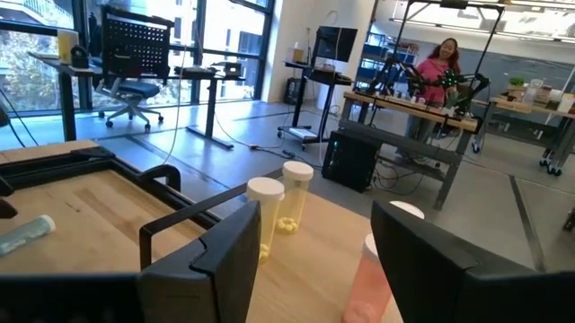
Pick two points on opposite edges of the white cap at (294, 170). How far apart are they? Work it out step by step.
True size ~ 2.5 cm
Endpoints: (283, 168), (312, 174)
Size in pixels = sqrt((312 - 283)**2 + (174 - 168)**2) = 30 px
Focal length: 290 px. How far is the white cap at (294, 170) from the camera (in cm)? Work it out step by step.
Distance from the camera = focal length * true size / size in pixels = 290 * 2.5 / 30 = 24.2 cm
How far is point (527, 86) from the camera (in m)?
4.587
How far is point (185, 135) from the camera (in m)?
3.267
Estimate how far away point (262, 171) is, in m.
2.773
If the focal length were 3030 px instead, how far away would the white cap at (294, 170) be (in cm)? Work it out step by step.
Distance from the camera = focal length * true size / size in pixels = 3030 * 2.5 / 30 = 252.5 cm
